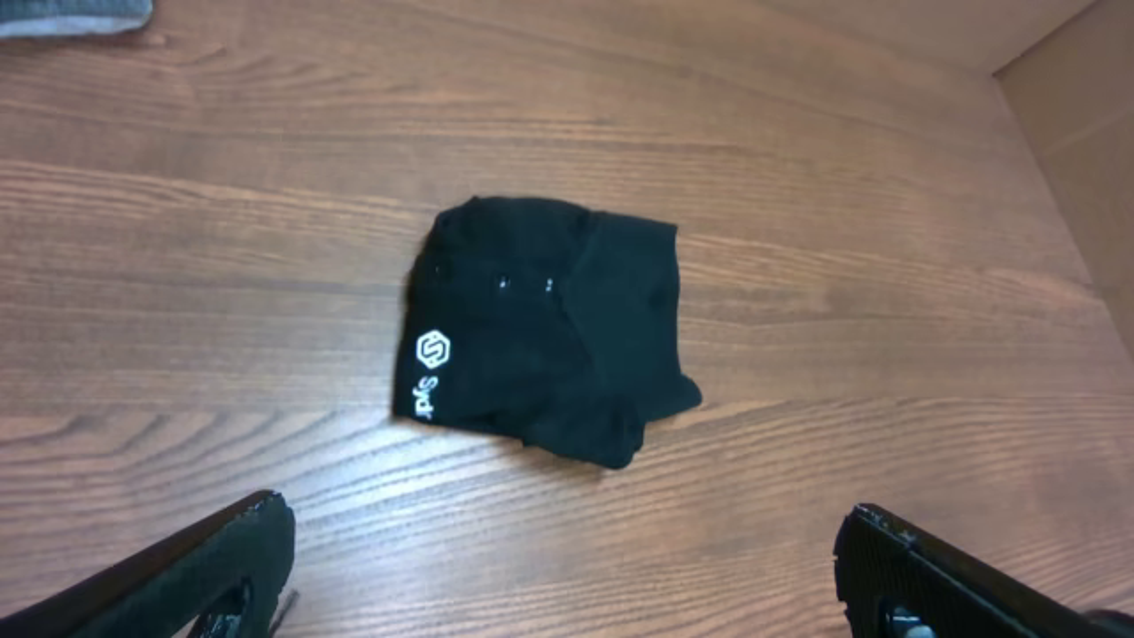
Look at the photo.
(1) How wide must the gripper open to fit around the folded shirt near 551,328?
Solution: ~20.7 cm
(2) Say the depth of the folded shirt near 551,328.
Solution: ~40.5 cm
